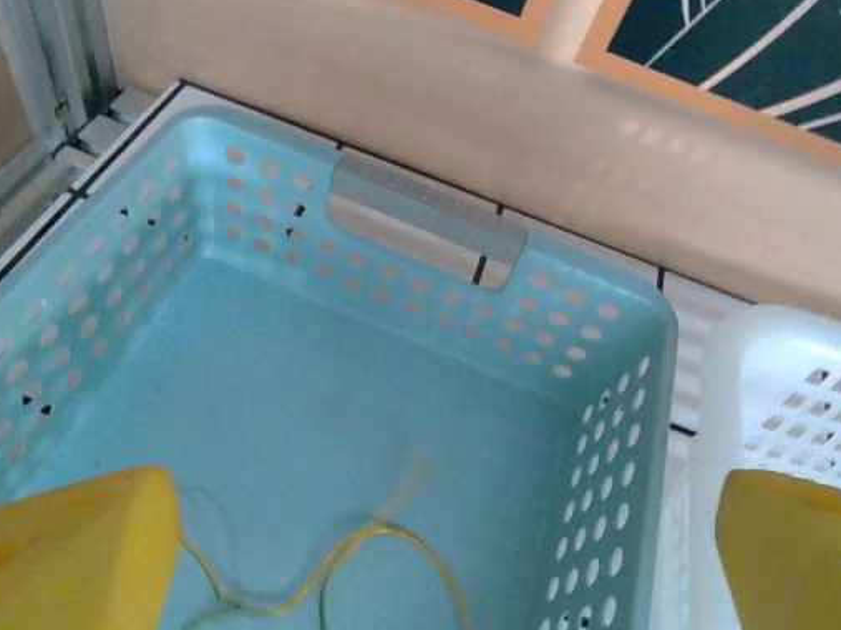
- The white basket at pixel (813, 398) would vanish from the frame earliest under a pan in which direction, right or left? Answer in JSON.
- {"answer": "left"}
- Swinging the camera right or left would put the pale blue perforated basket at pixel (198, 325) farther from the centre of view. Which is it? Answer in JSON.
- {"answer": "right"}
- Suppose a robot drags the pale blue perforated basket at pixel (198, 325) a little to the right. Relative to the image, is that toward the centre or away from the centre? Answer in JSON.
- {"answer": "toward the centre"}
